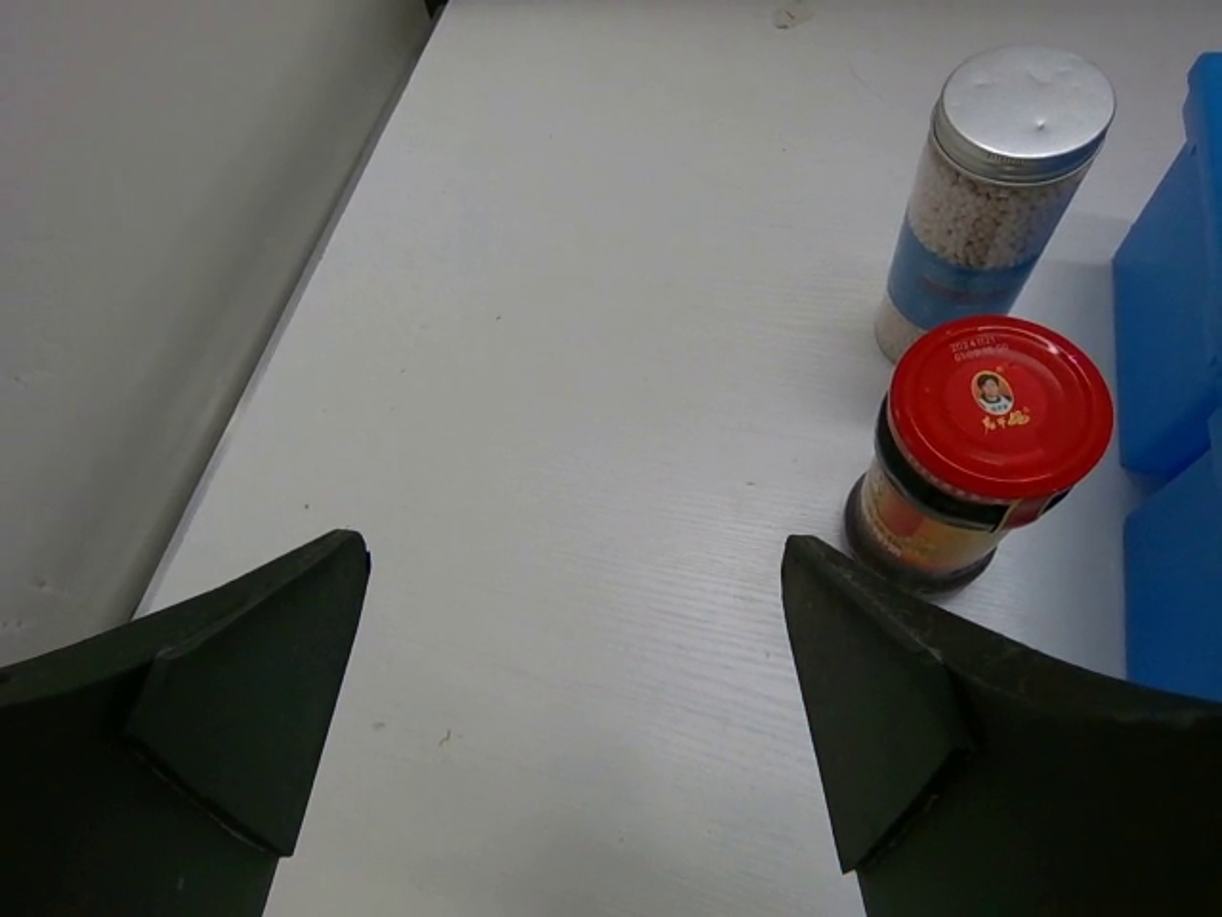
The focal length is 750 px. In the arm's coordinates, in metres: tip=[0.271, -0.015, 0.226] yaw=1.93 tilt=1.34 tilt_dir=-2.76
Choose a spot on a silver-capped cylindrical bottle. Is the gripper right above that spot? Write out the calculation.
Silver-capped cylindrical bottle: pixel (993, 190)
Going straight down, the gripper lands at: (647, 710)
Error right in the image ≈ 0.141 m
Error up in the image ≈ 0.161 m
Image right, in the arm's axes = (cos(yaw), sin(yaw)) = (cos(1.93), sin(1.93)) = (-0.352, 0.936)
Image up, in the arm's axes = (-sin(yaw), cos(yaw)) = (-0.936, -0.352)
Move = error right · image right + error up · image up = 0.141 · (-0.352, 0.936) + 0.161 · (-0.936, -0.352) = (-0.200, 0.075) m
Goal = tip + move = (0.271, -0.015) + (-0.200, 0.075) = (0.071, 0.060) m
Length of the move = √((-0.200)² + 0.075²) = 0.214 m
Lined up (within 0.02 m)? 0.214 ≥ 0.02, so no
